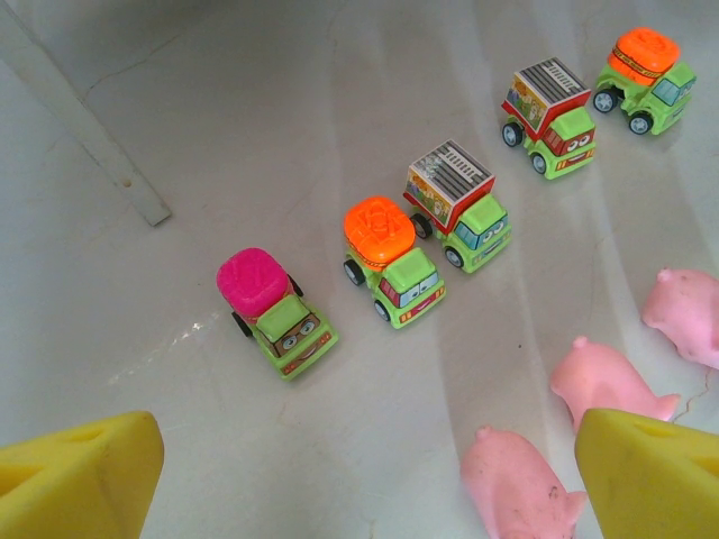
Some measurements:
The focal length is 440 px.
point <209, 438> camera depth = 7.1 inches.
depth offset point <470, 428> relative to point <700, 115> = -2.8 inches.
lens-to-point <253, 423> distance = 7.2 inches.
